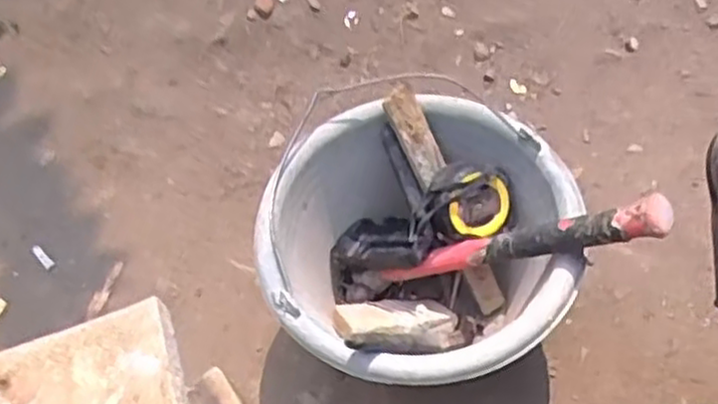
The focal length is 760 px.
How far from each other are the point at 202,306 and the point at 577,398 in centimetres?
37.0

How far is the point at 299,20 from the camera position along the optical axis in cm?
90.3

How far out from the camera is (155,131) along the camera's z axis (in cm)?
86.3

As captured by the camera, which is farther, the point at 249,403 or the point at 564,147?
the point at 564,147

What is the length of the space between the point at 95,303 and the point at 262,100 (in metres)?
0.285

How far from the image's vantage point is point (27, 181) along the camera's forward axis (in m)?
0.850

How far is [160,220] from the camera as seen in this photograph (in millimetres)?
814

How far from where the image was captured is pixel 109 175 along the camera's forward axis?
0.847m

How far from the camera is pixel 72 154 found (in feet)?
2.834

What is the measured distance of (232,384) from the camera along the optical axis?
718 millimetres

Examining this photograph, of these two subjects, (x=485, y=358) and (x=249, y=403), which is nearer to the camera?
(x=485, y=358)

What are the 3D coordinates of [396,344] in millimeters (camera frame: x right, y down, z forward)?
(27, 105, 560)

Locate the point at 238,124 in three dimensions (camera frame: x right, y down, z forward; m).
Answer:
(-0.135, -0.086, 0.851)

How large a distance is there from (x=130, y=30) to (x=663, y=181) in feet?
2.072

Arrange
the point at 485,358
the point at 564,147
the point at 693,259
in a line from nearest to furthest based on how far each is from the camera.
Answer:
the point at 485,358
the point at 693,259
the point at 564,147

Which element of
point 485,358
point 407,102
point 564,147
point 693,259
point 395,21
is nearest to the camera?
point 485,358

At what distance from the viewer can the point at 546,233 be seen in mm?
569

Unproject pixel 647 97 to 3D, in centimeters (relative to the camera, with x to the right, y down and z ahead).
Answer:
(30.9, -11.2, 81.3)

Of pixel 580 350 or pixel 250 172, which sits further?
pixel 250 172

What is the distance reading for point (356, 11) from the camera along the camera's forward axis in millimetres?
907

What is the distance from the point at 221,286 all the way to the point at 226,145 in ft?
0.538

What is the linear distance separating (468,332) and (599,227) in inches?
7.36

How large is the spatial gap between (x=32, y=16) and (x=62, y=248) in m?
0.335
